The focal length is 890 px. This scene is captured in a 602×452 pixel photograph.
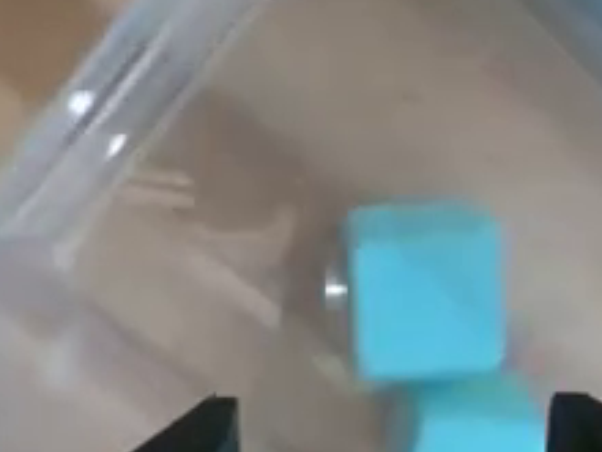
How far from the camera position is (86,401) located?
0.221 meters

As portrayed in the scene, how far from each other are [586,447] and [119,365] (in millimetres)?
151

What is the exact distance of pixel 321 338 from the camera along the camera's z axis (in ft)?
0.727

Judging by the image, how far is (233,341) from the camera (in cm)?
22.0

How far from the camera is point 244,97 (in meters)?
0.205

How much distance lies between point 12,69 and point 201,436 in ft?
0.445

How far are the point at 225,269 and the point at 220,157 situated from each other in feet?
0.090

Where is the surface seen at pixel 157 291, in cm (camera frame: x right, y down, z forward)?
(-3.5, 1.6, 21.6)

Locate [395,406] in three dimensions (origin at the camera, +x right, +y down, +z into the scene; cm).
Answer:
(2.3, 4.5, 21.5)

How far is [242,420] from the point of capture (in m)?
0.225

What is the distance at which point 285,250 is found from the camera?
0.708ft

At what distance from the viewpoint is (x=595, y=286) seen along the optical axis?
215 mm

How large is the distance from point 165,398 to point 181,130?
0.068 meters

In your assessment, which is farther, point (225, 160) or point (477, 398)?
point (225, 160)

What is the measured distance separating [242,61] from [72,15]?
3.9cm

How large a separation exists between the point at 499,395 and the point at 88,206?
0.340 feet

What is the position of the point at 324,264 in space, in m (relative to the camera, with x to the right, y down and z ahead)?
(0.006, 0.010, 0.217)

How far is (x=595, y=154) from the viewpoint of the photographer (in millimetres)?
207

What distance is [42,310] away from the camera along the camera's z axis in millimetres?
215
